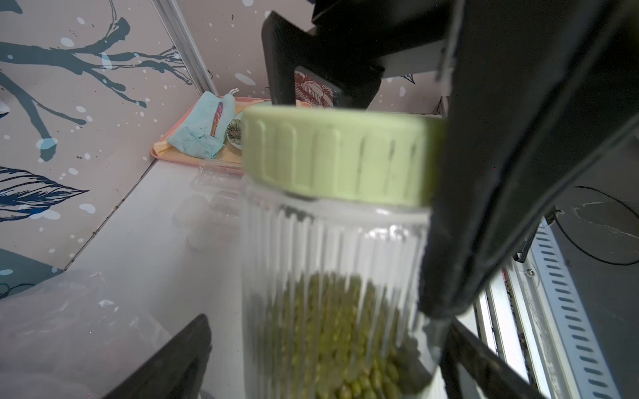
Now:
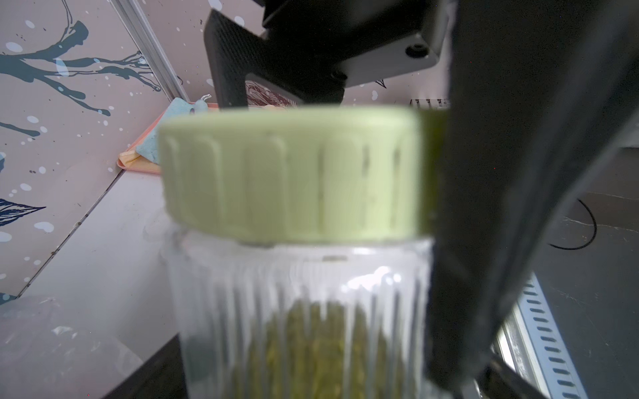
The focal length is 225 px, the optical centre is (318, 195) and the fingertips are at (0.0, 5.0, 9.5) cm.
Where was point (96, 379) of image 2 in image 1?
[133, 351]
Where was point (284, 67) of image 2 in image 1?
[328, 60]
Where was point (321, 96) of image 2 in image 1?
[359, 86]
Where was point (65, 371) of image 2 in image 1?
[108, 341]
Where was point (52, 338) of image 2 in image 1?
[98, 309]
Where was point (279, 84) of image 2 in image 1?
[322, 76]
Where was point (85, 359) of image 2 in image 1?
[125, 332]
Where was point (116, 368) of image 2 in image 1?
[151, 343]
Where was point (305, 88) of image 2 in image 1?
[345, 79]
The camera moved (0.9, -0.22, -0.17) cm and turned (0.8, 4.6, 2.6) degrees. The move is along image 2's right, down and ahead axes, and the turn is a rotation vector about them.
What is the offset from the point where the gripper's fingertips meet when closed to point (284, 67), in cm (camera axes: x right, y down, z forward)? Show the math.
In image 1: (328, 60)
Lens distortion: small
With the camera's turn undone = (328, 60) rotated by (-0.8, -4.6, -2.6) degrees = (304, 64)
Parallax in x = 304 − 284 = 20 px
Pixels from centre = 304 − 318 = -14 px
Depth = (focal length × move right − pixels from centre × move ahead) ÷ parallax = (225 × 0.9 − (-14) × (-0.17)) ÷ 20 = (202.5 − 2.38) ÷ 20 = 200.12 ÷ 20 = 10.0 cm
Right of the camera ≈ -1.5 cm
Down from the camera ≈ -5.3 cm
Offset = (right, down, depth) − fingertips = (-1.5, -5.3, 10.0) − (0.0, 5.0, 9.5) = (-1.5, -10.3, 0.5) cm
Is that point where the fingertips would close? no
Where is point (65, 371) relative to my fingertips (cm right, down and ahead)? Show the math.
In image 1: (108, 341)
Lens distortion: small
With the camera's turn undone = (108, 341) rotated by (-0.8, -4.6, -2.6) degrees = (77, 369)
Parallax in x = 77 − 65 = 12 px
Pixels from centre = 77 − 318 = -241 px
Depth = (focal length × move right − pixels from centre × move ahead) ÷ parallax = (225 × 0.9 − (-241) × (-0.17)) ÷ 12 = (202.5 − 40.97) ÷ 12 = 161.53 ÷ 12 = 13.5 cm
Right of the camera ≈ -15.2 cm
Down from the camera ≈ 10.0 cm
Offset = (right, down, depth) − fingertips = (-15.2, 10.0, 13.5) − (0.0, 5.0, 9.5) = (-15.2, 5.0, 4.0) cm
Is that point where the fingertips would close? no
